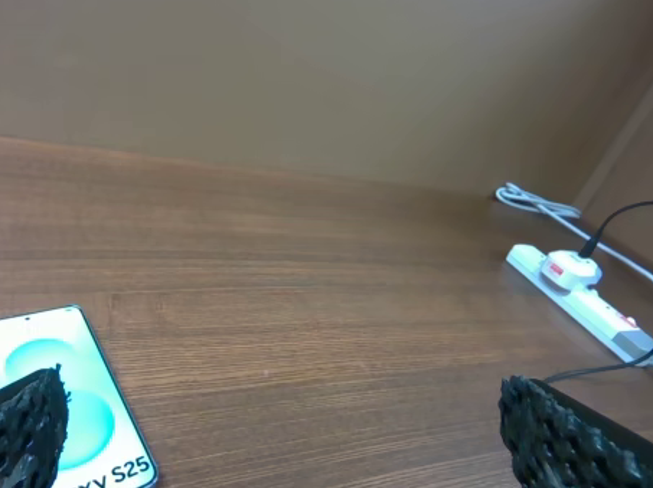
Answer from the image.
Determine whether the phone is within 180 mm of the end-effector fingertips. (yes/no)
no
